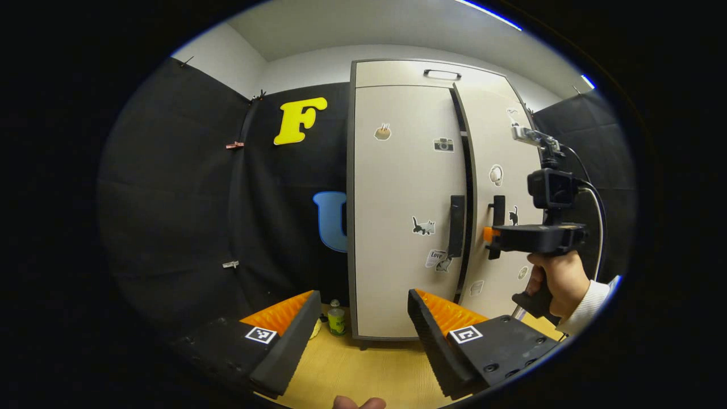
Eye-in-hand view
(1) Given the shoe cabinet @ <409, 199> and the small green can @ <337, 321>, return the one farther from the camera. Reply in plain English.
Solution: The small green can lies farther out.
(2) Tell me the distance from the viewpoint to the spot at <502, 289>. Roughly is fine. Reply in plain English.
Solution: It's 34 cm away.
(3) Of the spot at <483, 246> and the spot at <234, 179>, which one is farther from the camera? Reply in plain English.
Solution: The farther one is the spot at <234, 179>.
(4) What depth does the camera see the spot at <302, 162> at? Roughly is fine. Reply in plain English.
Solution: Maybe 84 cm.
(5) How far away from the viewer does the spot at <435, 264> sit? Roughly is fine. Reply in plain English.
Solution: About 38 cm from the camera.
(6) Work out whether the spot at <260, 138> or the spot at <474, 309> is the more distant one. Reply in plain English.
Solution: The farther one is the spot at <260, 138>.
